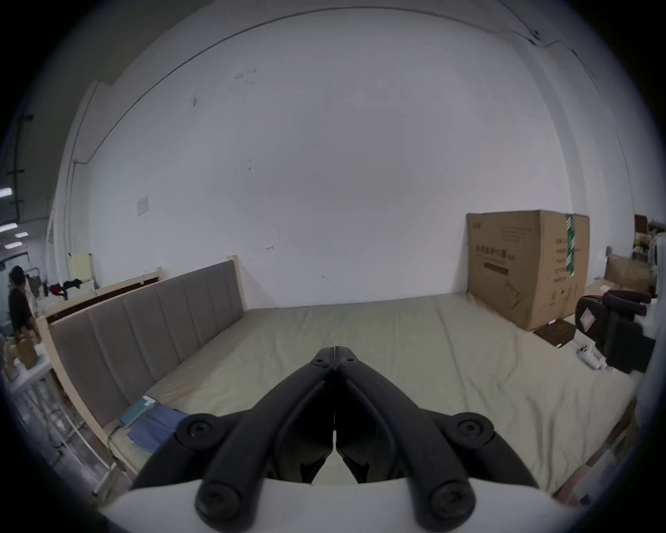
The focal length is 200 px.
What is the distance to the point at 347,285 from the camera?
1.19 m

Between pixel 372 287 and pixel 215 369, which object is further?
pixel 372 287

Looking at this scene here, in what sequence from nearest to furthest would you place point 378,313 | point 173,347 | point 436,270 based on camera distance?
point 173,347 < point 378,313 < point 436,270

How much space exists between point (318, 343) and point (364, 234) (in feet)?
2.16

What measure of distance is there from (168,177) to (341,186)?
56.87 inches

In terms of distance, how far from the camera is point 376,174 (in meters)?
1.05

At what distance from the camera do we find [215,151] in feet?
3.58

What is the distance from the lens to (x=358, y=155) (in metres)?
1.03

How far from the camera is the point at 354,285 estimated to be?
118.4 cm

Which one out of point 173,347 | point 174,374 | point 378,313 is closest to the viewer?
point 174,374

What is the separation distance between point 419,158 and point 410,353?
41.70 inches

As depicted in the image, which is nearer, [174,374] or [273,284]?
[174,374]

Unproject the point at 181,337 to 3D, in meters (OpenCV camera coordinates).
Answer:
(-0.660, 0.306, 0.656)

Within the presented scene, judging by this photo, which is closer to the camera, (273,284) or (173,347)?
(173,347)

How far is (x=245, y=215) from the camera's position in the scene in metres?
1.16

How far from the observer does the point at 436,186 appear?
3.348 ft

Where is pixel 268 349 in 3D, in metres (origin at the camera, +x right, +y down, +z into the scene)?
(-0.268, 0.340, 0.740)

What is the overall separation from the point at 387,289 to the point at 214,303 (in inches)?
39.38

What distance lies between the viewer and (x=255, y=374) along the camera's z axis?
22.89 inches

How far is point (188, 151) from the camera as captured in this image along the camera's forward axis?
109.9 cm

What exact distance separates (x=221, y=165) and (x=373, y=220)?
109.9 cm

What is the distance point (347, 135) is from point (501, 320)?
4.205ft

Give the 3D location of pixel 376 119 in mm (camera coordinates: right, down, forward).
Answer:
(266, -902, 968)
